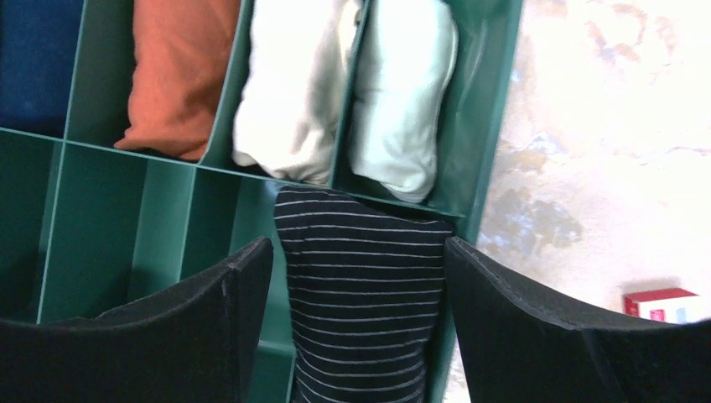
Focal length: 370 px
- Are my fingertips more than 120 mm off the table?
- No.
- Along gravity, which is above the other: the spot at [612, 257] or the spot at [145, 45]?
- The spot at [145, 45].
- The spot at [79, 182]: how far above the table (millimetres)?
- Approximately 60 mm.
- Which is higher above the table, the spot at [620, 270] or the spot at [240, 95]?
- The spot at [240, 95].
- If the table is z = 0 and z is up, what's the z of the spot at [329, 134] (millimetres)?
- Approximately 44 mm.
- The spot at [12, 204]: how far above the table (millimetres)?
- Approximately 26 mm.
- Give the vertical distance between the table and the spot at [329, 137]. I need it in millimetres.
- Approximately 44 mm.
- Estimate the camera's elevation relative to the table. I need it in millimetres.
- Approximately 229 mm.
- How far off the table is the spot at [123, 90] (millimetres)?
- Approximately 44 mm.
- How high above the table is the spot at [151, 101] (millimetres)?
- Approximately 57 mm.
